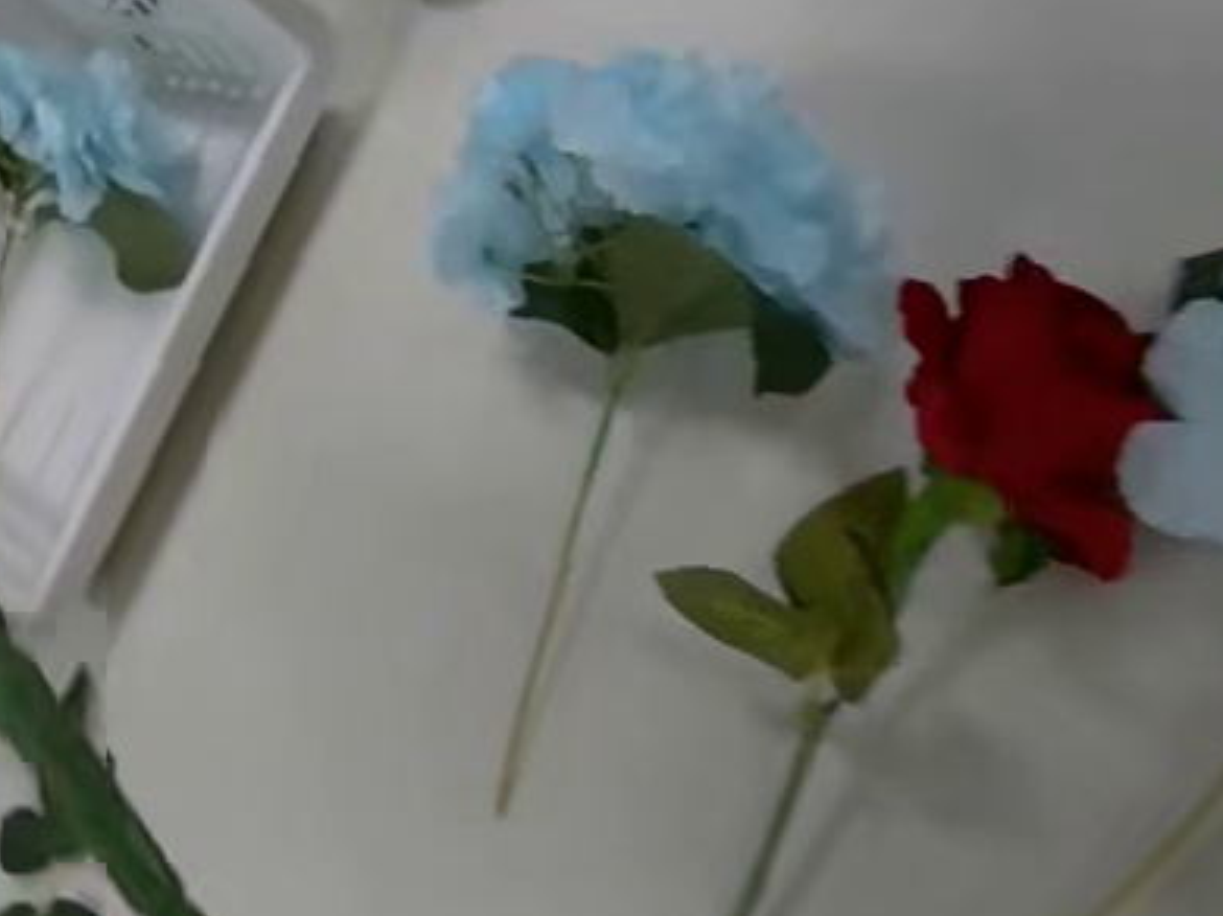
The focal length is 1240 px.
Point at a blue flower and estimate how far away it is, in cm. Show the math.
Pixel: (534, 155)
Edges: (459, 164), (864, 215)
Apparent span = sqrt((864 - 459)^2 + (215 - 164)^2) = 408 px
Physical span ≈ 14.5 cm
Distance = focal length * physical span / apparent span = 1240 * 14.5 / 408 = 44.1 cm
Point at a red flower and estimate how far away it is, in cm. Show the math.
Pixel: (1036, 390)
Edges: (974, 479), (1104, 306)
Apparent span = sqrt((1104 - 974)^2 + (479 - 306)^2) = 216 px
Physical span ≈ 5.4 cm
Distance = focal length * physical span / apparent span = 1240 * 5.4 / 216 = 31.0 cm
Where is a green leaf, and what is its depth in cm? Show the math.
Pixel: (738, 613)
Edges: (663, 573), (823, 659)
Apparent span = sqrt((823 - 663)^2 + (659 - 573)^2) = 182 px
Physical span ≈ 5.6 cm
Distance = focal length * physical span / apparent span = 1240 * 5.6 / 182 = 38.2 cm
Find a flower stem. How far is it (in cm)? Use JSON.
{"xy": [816, 719], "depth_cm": 38.7}
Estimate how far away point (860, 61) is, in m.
0.465
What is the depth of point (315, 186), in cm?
65.7
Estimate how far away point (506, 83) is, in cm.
42.7
